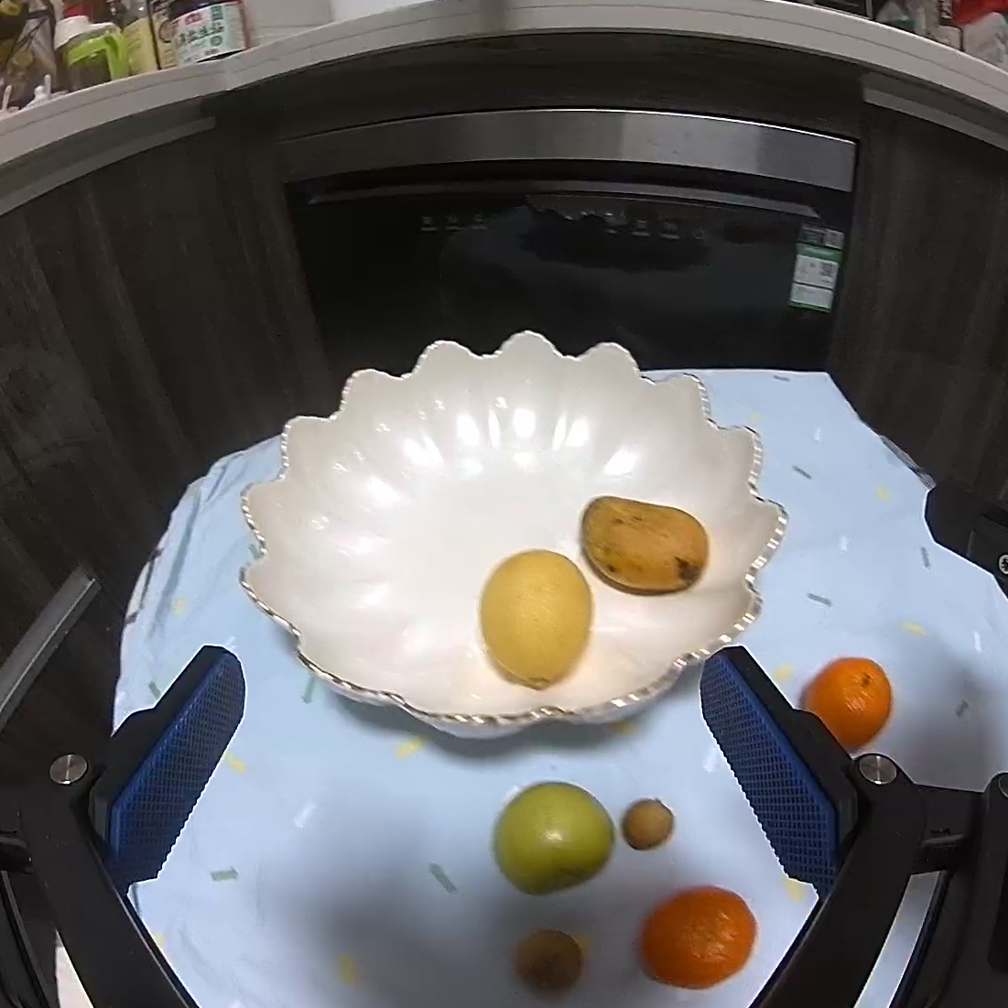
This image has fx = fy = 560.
What's the actual width across the lemon @ (535, 616)?
A) 1.3 cm
B) 2.7 cm
C) 5.3 cm
Answer:
C)
whats closer to the camera the scalloped white bowl @ (388, 511) or the green apple @ (553, 836)
A) the green apple
B) the scalloped white bowl
Answer:
A)
Can you estimate how wide the mango @ (644, 545) actually is?
A) 4.9 cm
B) 19.8 cm
C) 2.5 cm
D) 9.9 cm
Answer:
A)
Camera distance of the pale blue tablecloth @ (892, 511)?
A) 30.9 cm
B) 17.4 cm
C) 5.5 cm
D) 9.7 cm
Answer:
A)
Find the depth of the lemon @ (535, 616).
A) 12.4 cm
B) 24.1 cm
Answer:
B)
